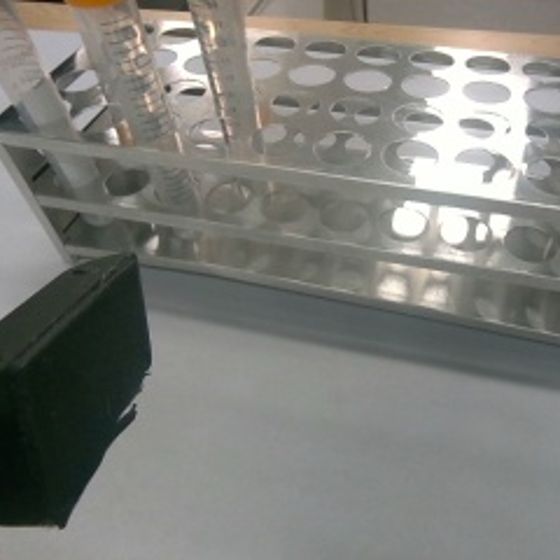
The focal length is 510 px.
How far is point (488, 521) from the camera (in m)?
0.162
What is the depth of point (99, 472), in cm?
17.5
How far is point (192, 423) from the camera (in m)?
0.186
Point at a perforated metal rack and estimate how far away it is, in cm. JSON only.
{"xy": [435, 183], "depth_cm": 16.2}
